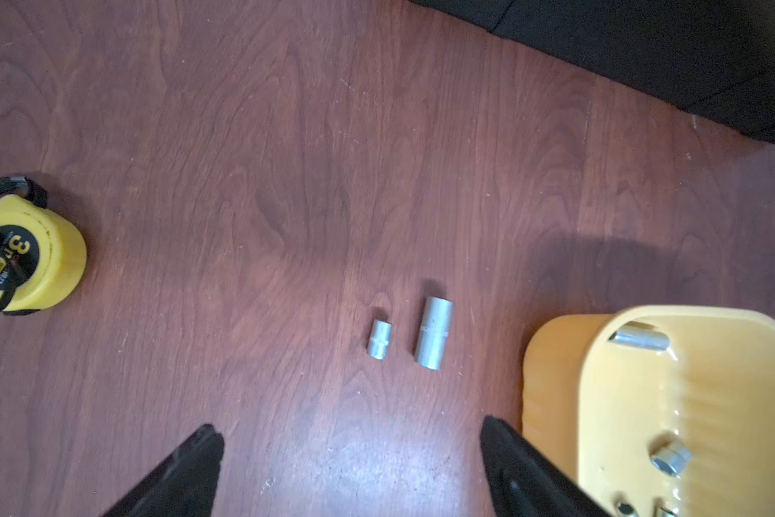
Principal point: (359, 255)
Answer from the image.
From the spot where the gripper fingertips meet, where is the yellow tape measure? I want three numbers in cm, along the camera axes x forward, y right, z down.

(6.7, -19.0, -5.5)

